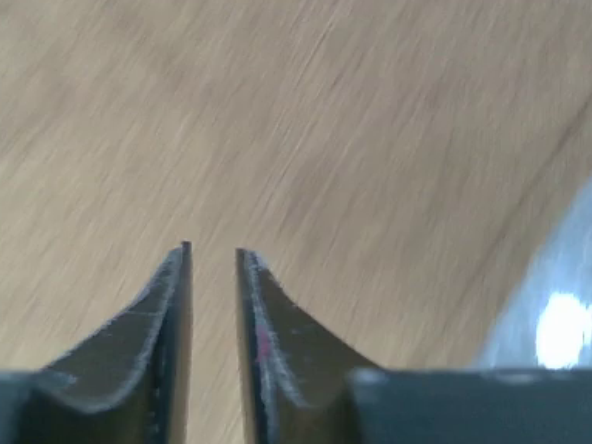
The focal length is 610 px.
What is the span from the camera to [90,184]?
231mm

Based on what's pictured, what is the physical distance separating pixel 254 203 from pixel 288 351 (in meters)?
0.13

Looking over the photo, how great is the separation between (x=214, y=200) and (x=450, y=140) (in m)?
0.08

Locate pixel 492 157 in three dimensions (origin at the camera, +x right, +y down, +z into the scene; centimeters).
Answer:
(5.9, -2.0, 19.2)

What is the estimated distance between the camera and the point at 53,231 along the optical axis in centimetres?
23.9

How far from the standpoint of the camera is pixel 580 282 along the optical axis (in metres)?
0.19

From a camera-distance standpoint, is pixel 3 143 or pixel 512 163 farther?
pixel 3 143

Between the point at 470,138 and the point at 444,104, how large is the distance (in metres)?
0.01

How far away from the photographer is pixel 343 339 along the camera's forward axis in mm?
93

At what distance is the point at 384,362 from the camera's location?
0.08 metres

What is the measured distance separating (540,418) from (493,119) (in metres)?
0.17

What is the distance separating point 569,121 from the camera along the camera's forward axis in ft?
0.61

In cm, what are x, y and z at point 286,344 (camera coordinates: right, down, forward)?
(-0.2, 1.8, 9.4)

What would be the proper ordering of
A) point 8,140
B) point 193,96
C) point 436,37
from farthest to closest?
1. point 8,140
2. point 193,96
3. point 436,37

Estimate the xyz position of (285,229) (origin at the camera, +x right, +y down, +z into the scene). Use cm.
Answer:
(-0.4, 0.2, 21.2)

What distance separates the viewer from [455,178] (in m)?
0.20

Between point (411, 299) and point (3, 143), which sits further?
point (3, 143)

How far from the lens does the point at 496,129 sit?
19.0cm

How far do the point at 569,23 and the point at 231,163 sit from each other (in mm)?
113

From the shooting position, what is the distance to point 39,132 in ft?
0.77

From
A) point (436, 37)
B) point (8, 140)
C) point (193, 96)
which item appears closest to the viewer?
point (436, 37)

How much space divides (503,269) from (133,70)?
145mm
